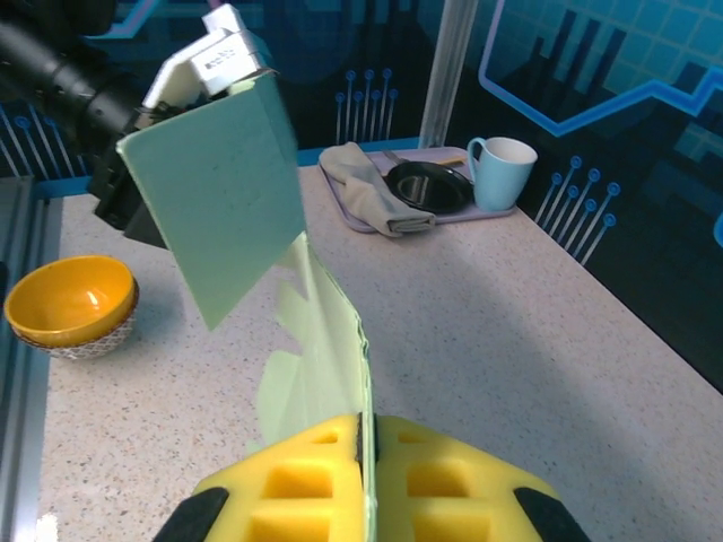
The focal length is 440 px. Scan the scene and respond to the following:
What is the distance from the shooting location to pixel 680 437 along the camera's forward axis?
0.471 m

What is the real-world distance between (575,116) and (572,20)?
0.424 feet

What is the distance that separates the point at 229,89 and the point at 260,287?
1.099 feet

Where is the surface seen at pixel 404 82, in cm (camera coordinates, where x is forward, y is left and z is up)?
(85.6, -8.1, 37.4)

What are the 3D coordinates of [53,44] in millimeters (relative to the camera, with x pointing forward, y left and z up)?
(259, 183, 137)

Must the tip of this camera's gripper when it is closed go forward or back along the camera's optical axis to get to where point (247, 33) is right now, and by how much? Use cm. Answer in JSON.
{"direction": "forward", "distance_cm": 17.1}

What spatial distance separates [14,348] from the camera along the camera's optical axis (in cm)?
46.8

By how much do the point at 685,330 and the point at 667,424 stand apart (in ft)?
0.438

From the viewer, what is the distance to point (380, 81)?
0.832 m

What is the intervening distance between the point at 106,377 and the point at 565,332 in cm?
53.9

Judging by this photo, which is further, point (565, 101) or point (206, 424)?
point (565, 101)

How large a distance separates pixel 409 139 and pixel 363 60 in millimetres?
208

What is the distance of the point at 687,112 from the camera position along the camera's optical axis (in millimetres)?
500

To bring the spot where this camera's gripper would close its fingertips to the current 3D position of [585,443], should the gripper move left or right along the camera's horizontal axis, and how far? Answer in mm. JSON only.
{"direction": "right", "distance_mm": 230}

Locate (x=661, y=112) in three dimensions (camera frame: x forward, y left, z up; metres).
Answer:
(0.525, -0.358, 0.196)

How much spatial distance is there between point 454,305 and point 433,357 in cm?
9.5

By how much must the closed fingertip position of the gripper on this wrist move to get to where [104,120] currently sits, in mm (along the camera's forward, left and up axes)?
(171, 157, 128)

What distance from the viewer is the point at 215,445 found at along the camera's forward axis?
0.415 metres

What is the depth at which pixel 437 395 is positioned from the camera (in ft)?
1.575

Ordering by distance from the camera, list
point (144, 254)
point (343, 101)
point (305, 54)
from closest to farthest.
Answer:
point (144, 254) < point (305, 54) < point (343, 101)

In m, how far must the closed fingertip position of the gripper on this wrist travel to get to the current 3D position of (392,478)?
0.028

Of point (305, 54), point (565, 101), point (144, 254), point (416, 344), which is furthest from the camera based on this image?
point (305, 54)

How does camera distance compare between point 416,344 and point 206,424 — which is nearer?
point 206,424

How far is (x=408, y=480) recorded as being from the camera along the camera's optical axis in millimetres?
68

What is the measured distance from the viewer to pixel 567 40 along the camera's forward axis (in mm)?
623

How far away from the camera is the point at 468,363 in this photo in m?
0.516

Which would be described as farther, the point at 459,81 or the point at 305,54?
the point at 459,81
